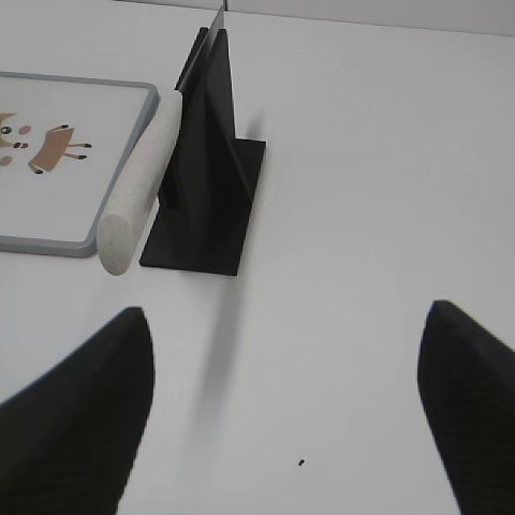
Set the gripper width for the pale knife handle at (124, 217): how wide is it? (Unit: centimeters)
2.1cm.
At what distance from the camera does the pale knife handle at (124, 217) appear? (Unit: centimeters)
25.6cm.
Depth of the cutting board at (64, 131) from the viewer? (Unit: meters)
0.500m.
